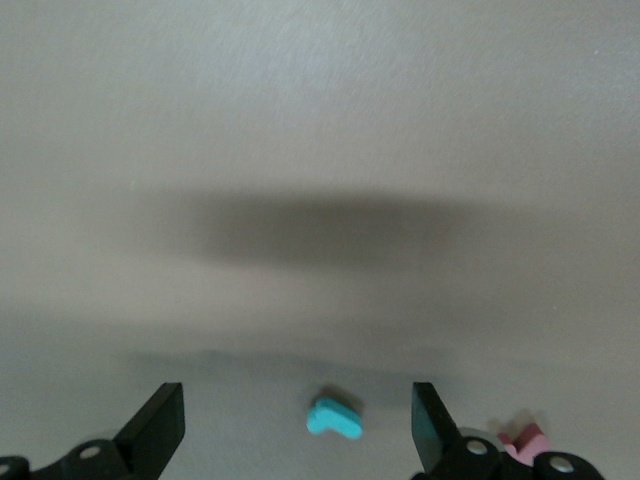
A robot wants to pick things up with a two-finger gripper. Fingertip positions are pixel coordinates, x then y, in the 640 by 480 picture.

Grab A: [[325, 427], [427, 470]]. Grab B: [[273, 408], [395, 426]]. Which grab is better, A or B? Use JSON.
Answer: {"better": "B", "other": "slips"}

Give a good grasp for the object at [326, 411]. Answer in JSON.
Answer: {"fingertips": [[298, 403], [372, 430]]}

